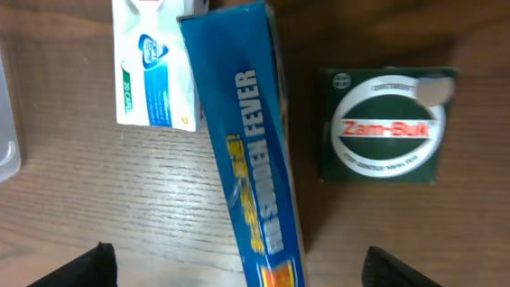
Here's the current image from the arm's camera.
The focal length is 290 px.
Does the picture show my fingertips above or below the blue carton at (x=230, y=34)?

below

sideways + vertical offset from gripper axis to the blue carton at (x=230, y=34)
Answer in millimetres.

2 millimetres left; 69 millimetres up

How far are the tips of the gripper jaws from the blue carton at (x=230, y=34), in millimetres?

about 70 millimetres

